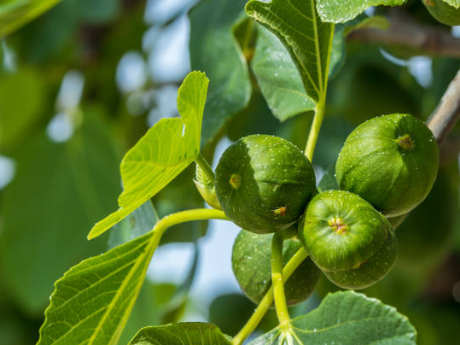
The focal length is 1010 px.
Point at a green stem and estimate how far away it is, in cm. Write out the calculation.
Position in the image: (278, 278)
Edge pixels: (276, 232), (282, 323)
Apparent size = √((282 − 276)² + (323 − 232)²) = 91 px
Physical size ≈ 3.5 cm
Depth = focal length × physical size ÷ apparent size = 1010 × 3.5 ÷ 91 = 38.8 cm
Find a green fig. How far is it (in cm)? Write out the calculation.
Position in the image: (389, 163)
Edge pixels: (339, 184), (436, 143)
Apparent size = √((436 − 339)² + (184 − 143)²) = 105 px
Physical size ≈ 4.1 cm
Depth = focal length × physical size ÷ apparent size = 1010 × 4.1 ÷ 105 = 39.4 cm
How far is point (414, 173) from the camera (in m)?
0.38
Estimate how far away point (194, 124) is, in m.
0.39
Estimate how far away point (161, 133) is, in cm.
37.0
